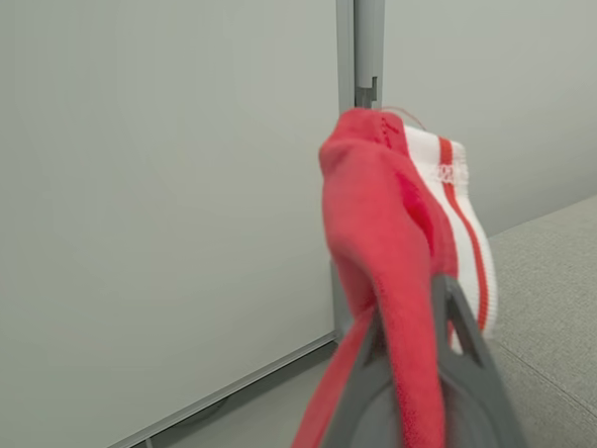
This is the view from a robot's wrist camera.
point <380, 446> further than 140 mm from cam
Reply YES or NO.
NO.
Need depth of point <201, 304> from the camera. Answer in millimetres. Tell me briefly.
Seen from the camera, point <201, 304> lies at a depth of 712 mm.
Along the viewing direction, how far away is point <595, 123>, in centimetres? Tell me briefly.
Point <595, 123> has a depth from the camera of 101.6 cm.
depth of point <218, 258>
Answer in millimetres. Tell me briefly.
From the lens, point <218, 258> is about 697 mm away.
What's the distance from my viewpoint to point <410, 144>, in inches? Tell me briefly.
Measured from the camera, point <410, 144> is 4.7 in away.
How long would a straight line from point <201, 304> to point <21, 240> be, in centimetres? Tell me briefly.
The real-world distance between point <201, 304> and point <21, 240> is approximately 21.9 cm.
